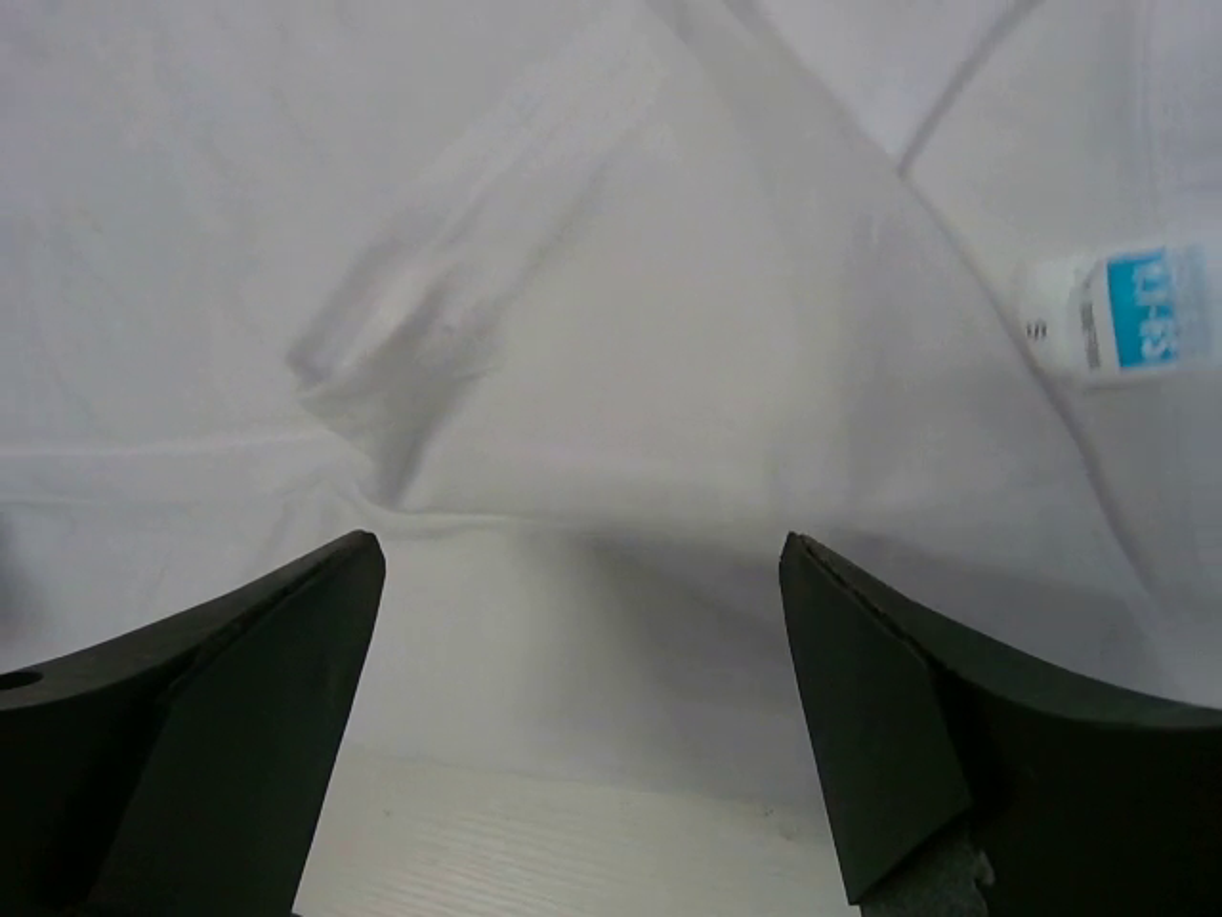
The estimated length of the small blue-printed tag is twenty-one millimetres.
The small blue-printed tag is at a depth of one hundred forty-one millimetres.
